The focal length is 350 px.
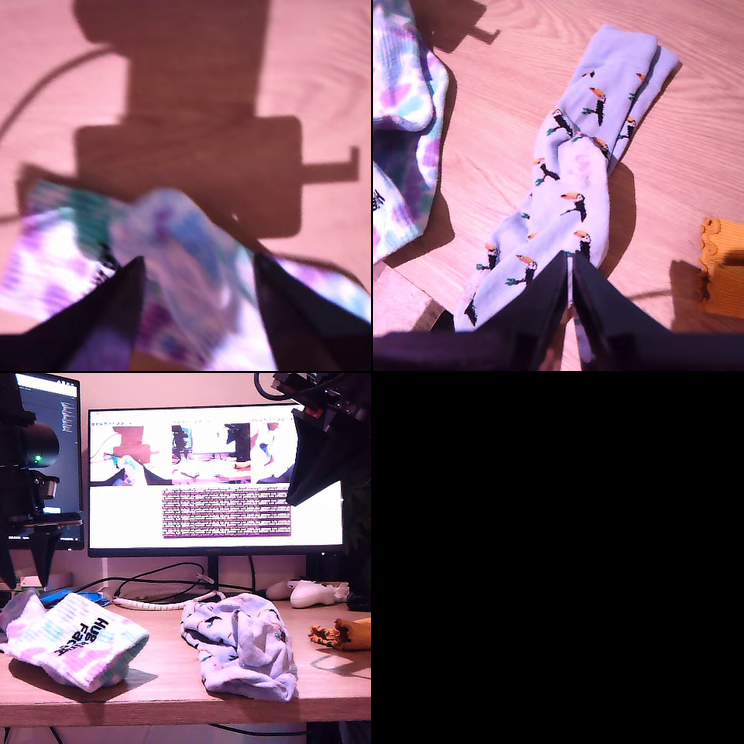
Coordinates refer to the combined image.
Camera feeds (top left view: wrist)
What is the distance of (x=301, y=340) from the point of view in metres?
0.088

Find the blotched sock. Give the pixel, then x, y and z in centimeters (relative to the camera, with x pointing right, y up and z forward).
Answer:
[174, 255], at (-0.6, -3.7, 18.4)

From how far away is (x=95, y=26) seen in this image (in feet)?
0.605

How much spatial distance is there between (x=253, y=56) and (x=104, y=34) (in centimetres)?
8.0

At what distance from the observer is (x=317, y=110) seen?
0.633 ft

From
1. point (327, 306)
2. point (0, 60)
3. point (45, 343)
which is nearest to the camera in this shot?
point (45, 343)

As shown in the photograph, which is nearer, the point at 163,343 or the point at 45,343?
the point at 45,343

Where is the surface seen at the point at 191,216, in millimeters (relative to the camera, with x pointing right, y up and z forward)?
(3, -16, 184)

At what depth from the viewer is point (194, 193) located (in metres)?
0.195

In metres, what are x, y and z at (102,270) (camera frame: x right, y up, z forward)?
(-0.044, -0.045, 0.186)

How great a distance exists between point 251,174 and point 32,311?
0.461 ft

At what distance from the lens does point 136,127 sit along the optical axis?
0.190 meters

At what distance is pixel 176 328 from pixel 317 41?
0.175 m

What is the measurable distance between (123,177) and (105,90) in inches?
1.88

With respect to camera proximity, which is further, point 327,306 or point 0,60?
point 0,60

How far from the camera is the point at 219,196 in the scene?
0.196 metres

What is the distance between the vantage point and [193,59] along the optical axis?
0.188 m

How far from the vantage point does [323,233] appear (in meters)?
0.200
